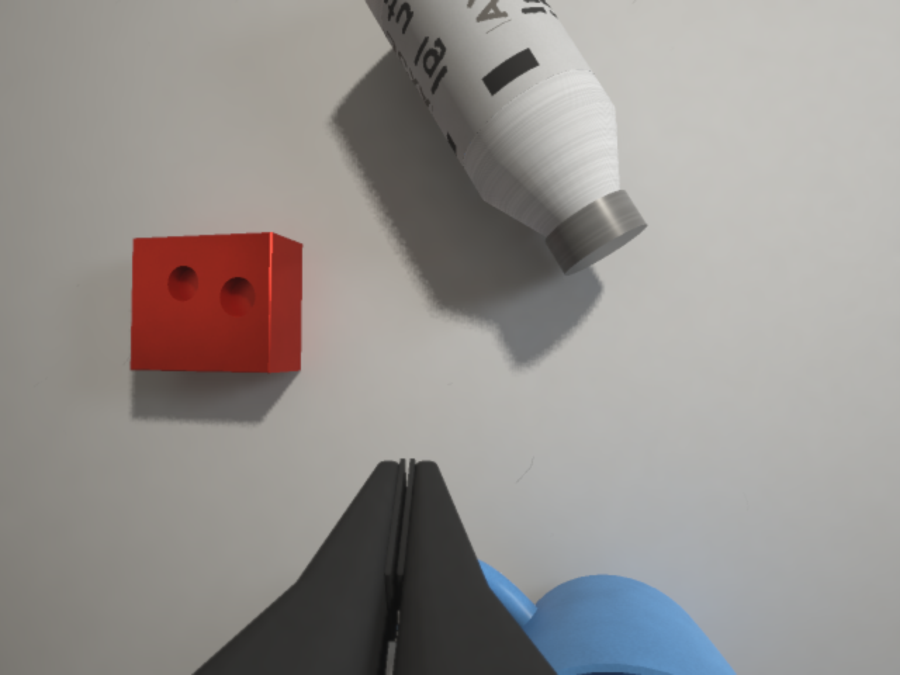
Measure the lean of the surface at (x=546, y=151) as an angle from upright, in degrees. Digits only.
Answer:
62
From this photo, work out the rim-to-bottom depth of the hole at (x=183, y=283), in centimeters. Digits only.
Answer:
0.6
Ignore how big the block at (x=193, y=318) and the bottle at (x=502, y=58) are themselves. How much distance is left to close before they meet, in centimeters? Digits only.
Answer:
7.4
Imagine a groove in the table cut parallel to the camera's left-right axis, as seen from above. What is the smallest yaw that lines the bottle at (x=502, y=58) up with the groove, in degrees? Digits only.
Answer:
60
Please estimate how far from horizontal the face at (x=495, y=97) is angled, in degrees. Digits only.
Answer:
15
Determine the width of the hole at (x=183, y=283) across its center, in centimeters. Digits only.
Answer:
1.4
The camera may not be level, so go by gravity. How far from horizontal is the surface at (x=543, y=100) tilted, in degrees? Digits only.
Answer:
9
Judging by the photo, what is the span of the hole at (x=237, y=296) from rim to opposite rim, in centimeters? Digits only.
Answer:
1.5
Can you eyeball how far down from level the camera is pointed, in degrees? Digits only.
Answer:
77
